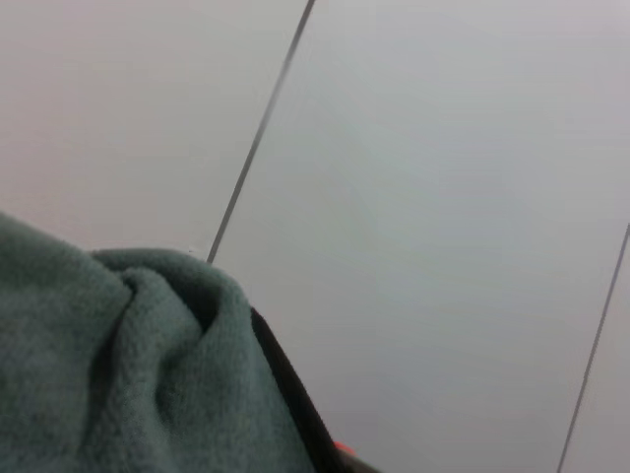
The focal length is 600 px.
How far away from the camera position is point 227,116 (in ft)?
1.275

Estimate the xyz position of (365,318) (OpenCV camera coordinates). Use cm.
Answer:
(4.1, 5.8, 44.0)

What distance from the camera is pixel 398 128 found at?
1.484 feet

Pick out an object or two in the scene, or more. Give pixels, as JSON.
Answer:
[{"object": "grey-teal towel", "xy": [119, 374]}]

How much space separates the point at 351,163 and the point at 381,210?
1.68 inches

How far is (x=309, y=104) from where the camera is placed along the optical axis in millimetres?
417

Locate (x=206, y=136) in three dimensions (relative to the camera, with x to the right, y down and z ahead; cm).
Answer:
(-6.5, -6.6, 38.2)

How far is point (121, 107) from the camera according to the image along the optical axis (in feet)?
1.170

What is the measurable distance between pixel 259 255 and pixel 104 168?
0.111 meters

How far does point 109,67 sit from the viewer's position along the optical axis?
1.159 ft

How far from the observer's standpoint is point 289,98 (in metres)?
0.410

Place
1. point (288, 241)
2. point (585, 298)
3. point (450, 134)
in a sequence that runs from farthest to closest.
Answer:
1. point (585, 298)
2. point (450, 134)
3. point (288, 241)

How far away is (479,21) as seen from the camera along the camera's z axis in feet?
1.592

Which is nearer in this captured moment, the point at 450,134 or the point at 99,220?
the point at 99,220

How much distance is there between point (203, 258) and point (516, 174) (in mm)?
284

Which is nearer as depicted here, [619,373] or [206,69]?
[206,69]

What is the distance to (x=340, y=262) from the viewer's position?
0.429m

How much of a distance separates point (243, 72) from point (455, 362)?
27.6 cm
